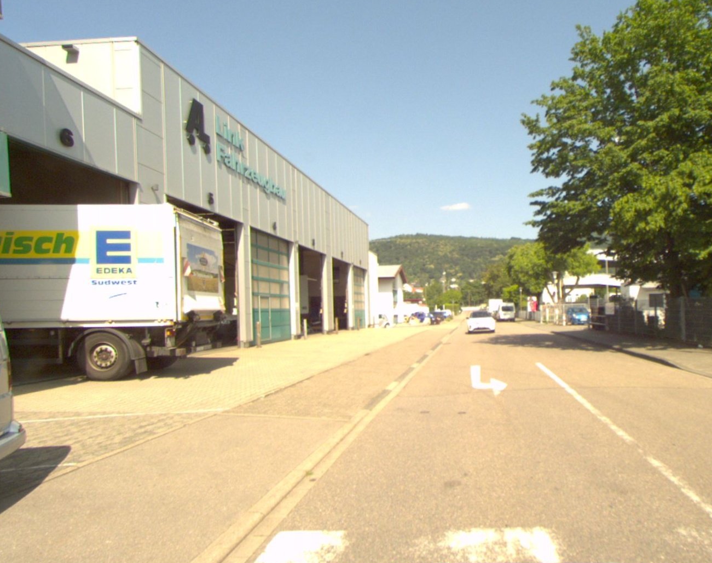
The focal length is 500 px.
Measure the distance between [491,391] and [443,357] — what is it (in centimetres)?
767

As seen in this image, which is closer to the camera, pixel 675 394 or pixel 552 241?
pixel 675 394

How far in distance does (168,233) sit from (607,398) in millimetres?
9106

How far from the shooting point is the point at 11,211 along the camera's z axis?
37.4 ft

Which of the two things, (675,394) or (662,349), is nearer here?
(675,394)

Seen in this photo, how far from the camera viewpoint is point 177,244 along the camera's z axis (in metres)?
10.9

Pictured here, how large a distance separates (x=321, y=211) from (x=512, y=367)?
1868cm

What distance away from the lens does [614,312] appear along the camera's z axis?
76.4ft

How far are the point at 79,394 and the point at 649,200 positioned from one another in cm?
1465

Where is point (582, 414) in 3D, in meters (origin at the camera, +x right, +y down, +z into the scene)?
(3.41, 1.99, 6.89)

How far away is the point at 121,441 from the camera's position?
6677 millimetres

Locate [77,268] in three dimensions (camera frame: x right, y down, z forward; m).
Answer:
(-5.39, -0.20, 11.20)

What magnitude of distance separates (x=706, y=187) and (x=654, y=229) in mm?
1674

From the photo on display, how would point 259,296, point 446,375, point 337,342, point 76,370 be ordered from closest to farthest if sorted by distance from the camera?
point 76,370, point 446,375, point 259,296, point 337,342

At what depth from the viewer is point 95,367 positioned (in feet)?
36.7

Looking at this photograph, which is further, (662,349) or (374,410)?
(662,349)

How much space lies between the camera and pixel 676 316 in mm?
16623

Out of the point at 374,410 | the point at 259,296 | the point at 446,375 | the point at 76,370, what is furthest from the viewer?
the point at 259,296

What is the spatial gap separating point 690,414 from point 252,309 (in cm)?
1637

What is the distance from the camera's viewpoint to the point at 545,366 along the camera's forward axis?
1277 cm

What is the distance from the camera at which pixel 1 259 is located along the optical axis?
11.4 metres

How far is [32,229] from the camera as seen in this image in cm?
1135

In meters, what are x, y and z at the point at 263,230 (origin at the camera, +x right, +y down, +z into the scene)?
(-3.54, -2.03, 21.75)
